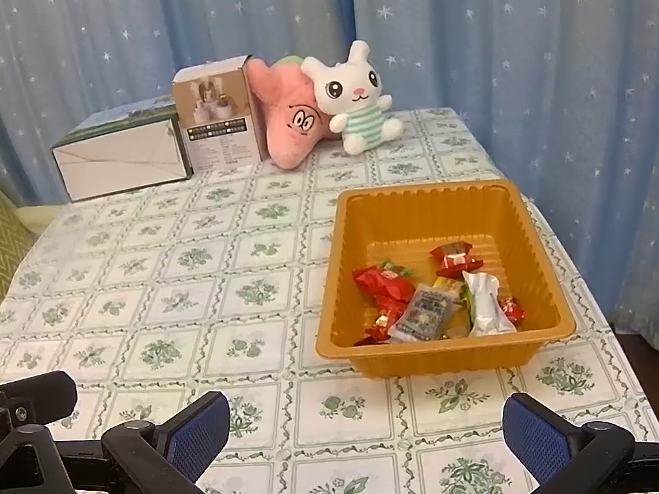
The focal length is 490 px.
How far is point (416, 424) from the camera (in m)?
0.39
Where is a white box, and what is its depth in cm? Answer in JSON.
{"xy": [122, 156], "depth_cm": 78.0}
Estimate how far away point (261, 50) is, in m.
0.98
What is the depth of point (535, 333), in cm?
36.8
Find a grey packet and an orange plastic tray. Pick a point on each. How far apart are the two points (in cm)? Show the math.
Grey packet: pixel (423, 315), depth ≈ 45.5 cm
Orange plastic tray: pixel (535, 250), depth ≈ 45.2 cm
Difference in the image plane ≈ 12.7 cm
Depth difference = 45.5 − 45.2 = 0.3 cm
Total distance = √(difference in the image plane² + depth difference²) = √(12.7² + 0.3²) = 12.7 cm
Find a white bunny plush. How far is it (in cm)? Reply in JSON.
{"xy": [355, 98], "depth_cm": 75.1}
